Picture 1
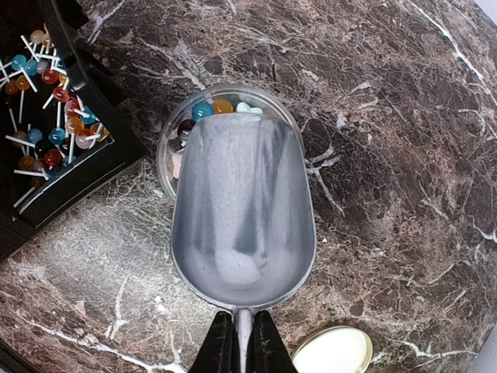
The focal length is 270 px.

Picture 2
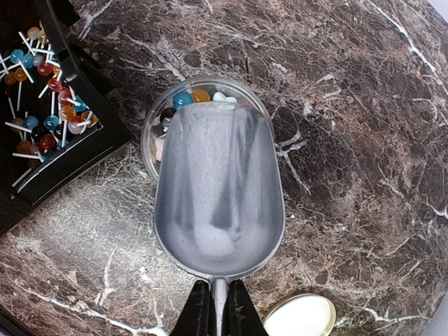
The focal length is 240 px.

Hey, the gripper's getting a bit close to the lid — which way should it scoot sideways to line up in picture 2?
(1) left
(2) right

(2) right

